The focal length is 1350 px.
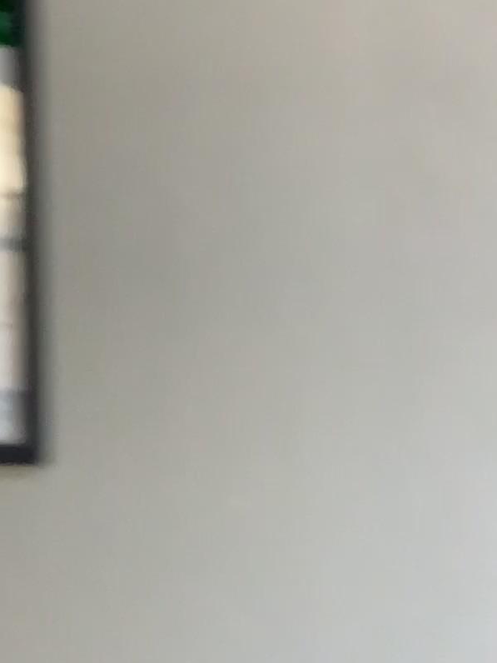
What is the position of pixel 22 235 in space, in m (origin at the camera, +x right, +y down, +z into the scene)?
(-0.53, -0.22, 3.16)

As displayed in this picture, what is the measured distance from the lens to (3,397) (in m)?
3.22

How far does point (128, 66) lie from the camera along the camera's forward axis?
122 inches

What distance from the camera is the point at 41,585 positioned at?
327 cm

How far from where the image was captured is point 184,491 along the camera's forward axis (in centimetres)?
321

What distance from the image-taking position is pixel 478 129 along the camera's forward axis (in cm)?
304

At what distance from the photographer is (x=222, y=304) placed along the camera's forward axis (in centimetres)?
315

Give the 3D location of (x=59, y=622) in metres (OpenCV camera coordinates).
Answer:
(-0.46, 0.71, 3.28)

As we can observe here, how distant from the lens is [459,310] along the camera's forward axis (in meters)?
3.09

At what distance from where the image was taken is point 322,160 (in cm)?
308

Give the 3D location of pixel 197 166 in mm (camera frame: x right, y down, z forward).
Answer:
(-118, -380, 3111)

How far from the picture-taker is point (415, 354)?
311 centimetres
